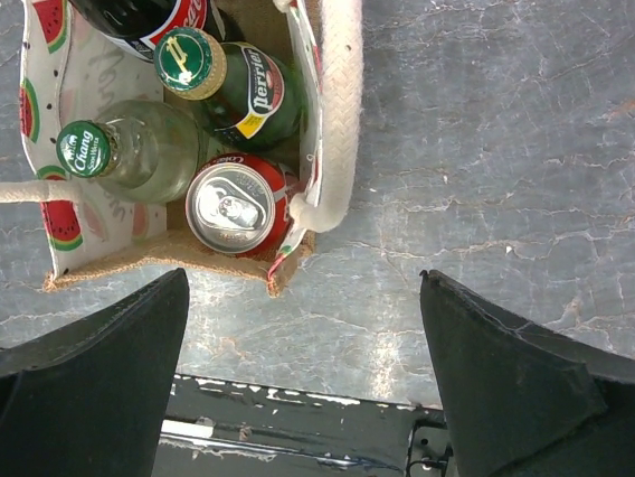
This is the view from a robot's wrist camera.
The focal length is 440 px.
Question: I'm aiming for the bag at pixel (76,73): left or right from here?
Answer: Left

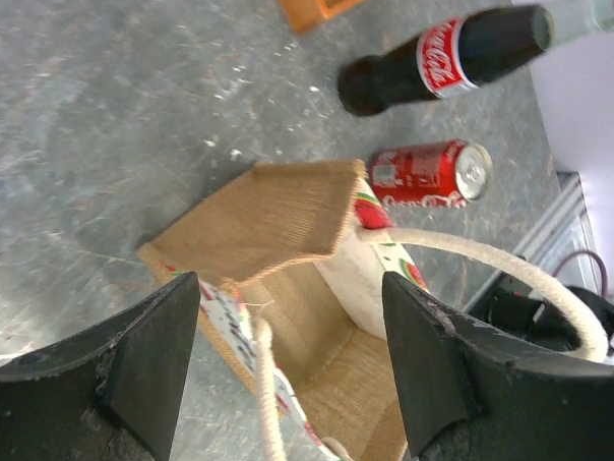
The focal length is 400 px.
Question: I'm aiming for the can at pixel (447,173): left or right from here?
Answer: Right

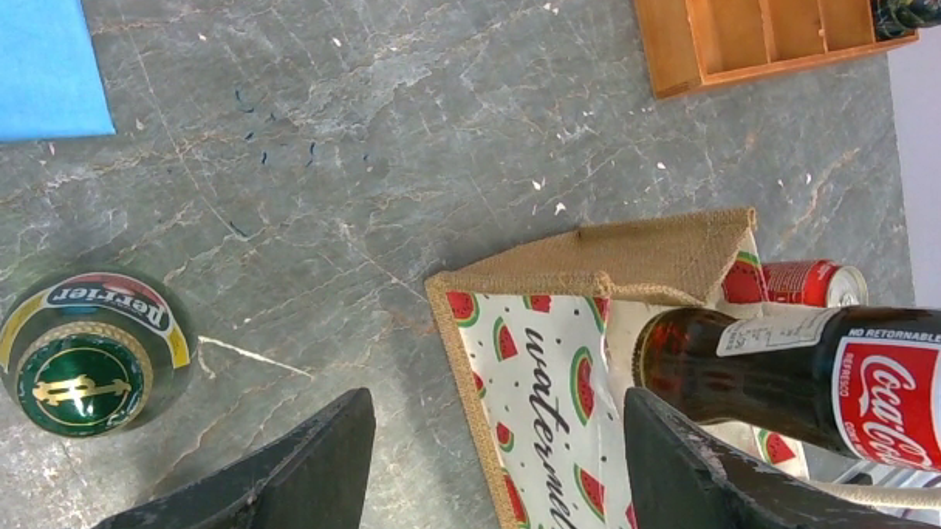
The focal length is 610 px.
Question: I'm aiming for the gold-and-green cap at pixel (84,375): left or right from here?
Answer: Left

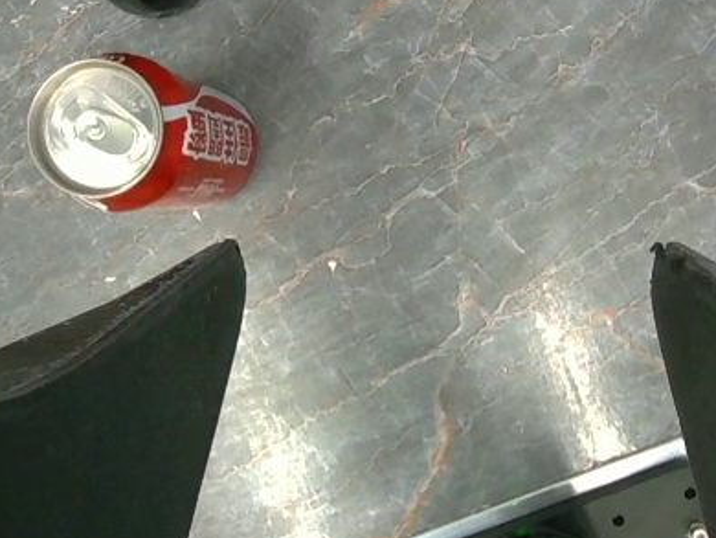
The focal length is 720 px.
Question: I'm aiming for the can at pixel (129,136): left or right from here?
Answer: Left

